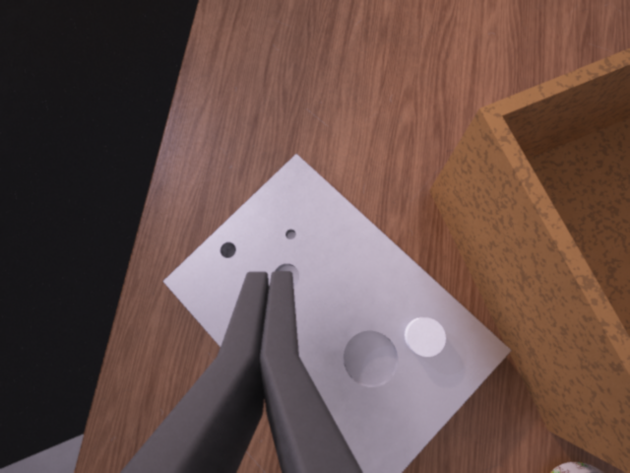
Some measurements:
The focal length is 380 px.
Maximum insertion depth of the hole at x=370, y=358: 1.1 cm
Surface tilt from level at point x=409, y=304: 0 degrees
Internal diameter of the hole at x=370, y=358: 3.9 cm
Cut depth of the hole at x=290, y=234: 0.9 cm
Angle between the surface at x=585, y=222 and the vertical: 90 degrees
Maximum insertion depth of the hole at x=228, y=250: 1.8 cm
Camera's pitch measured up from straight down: 14 degrees
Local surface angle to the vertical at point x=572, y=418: 0 degrees
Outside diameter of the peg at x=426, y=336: 2.6 cm
